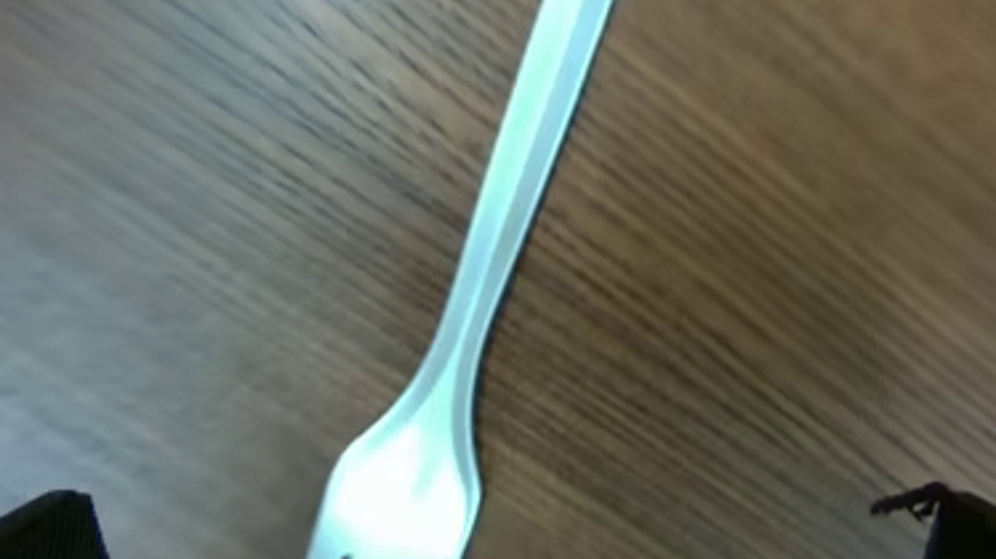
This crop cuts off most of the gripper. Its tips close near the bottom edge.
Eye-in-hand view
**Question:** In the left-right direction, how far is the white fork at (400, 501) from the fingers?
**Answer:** left by 2.1 centimeters

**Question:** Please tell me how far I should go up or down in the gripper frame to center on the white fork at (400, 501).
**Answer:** down by 4.2 centimeters

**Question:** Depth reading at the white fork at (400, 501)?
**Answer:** 15.8 centimeters

